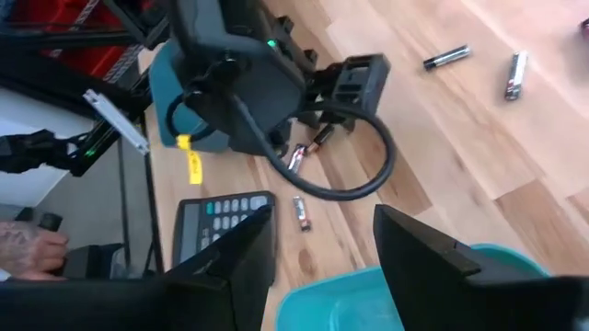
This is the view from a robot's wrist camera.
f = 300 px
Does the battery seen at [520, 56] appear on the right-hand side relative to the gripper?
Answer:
yep
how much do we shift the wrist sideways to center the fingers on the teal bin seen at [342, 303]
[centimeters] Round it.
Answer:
right: 3 cm
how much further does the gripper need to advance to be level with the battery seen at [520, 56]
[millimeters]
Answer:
194 mm
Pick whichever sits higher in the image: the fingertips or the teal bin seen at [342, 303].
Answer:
the fingertips
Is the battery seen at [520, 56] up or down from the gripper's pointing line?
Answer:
up
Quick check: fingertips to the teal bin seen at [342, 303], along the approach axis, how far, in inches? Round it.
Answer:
6 in
